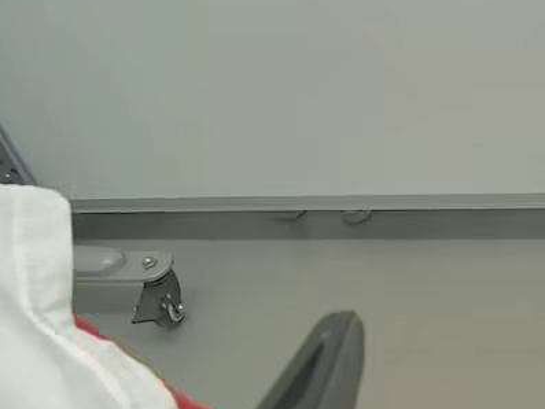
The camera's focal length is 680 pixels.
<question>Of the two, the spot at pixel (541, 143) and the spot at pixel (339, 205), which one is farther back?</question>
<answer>The more distant is the spot at pixel (339, 205).</answer>
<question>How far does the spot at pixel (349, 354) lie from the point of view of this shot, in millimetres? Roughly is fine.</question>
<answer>That's 101 millimetres.</answer>
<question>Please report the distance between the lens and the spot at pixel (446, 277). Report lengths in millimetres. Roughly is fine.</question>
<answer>Looks like 743 millimetres.</answer>
